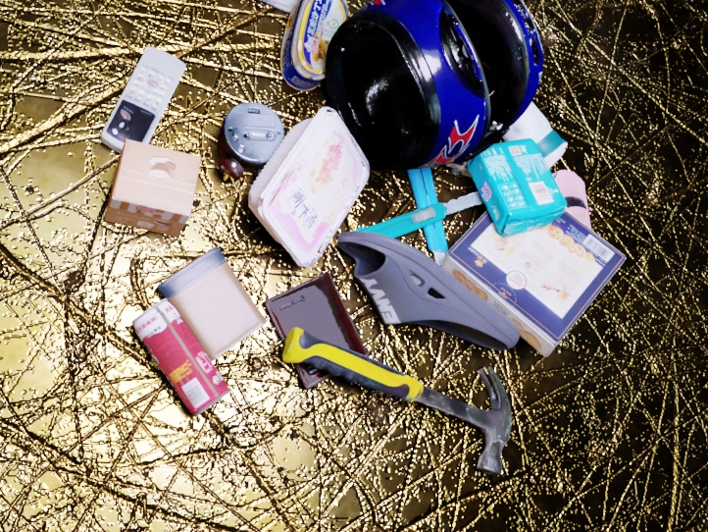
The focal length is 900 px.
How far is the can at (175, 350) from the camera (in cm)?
105.0
